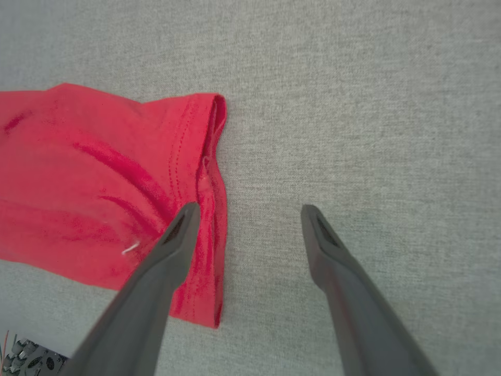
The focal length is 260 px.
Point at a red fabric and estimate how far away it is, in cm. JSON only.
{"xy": [77, 165], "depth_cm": 17.7}
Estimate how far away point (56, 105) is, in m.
0.183
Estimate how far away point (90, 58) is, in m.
0.193
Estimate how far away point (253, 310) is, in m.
0.150
